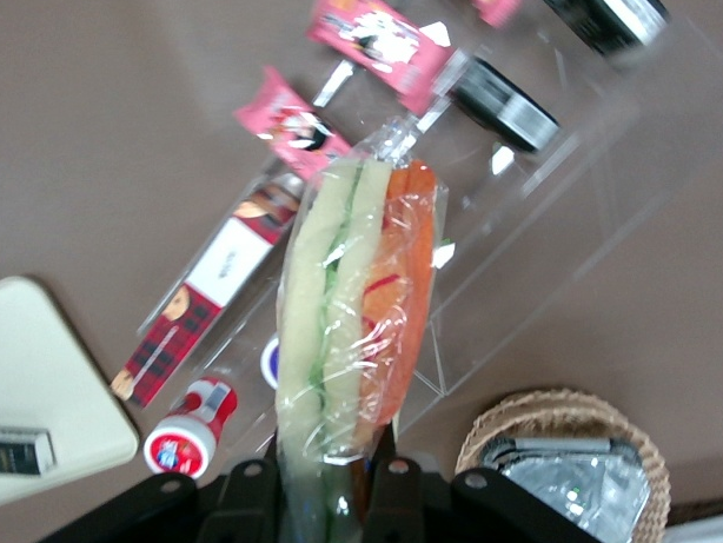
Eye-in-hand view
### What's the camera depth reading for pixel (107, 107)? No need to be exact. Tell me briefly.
About 465 mm.

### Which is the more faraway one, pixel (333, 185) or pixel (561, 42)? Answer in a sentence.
Pixel (561, 42) is the more distant one.

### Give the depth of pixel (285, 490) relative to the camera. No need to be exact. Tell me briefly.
About 122 mm.

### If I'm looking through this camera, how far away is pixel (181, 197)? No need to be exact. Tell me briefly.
Around 486 mm.

